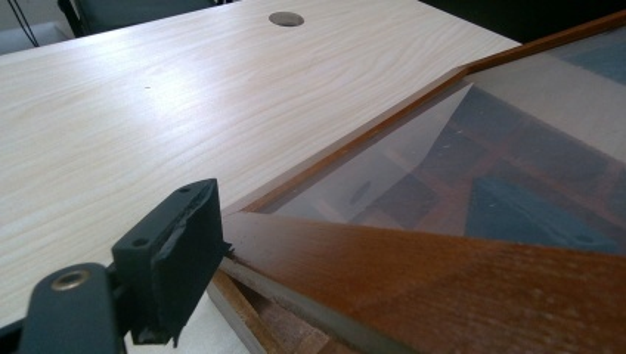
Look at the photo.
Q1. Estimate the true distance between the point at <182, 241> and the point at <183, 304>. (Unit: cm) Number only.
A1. 1.4

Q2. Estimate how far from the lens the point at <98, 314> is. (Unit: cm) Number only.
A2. 5.2

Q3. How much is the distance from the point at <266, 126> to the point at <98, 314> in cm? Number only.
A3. 25.2

